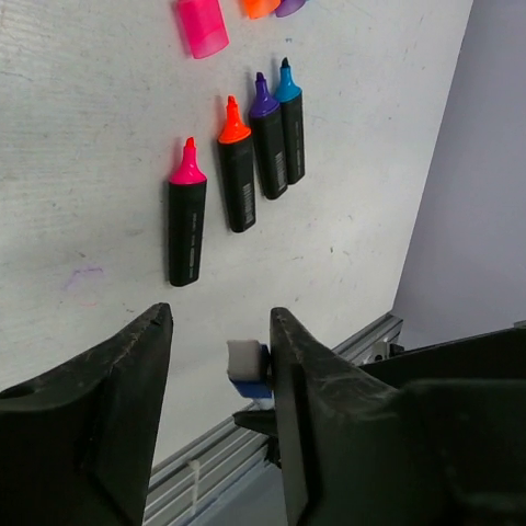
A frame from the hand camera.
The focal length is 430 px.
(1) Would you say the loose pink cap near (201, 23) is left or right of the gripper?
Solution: left
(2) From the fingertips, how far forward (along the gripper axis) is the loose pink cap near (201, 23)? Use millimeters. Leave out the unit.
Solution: 174
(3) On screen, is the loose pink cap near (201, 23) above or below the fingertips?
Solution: above
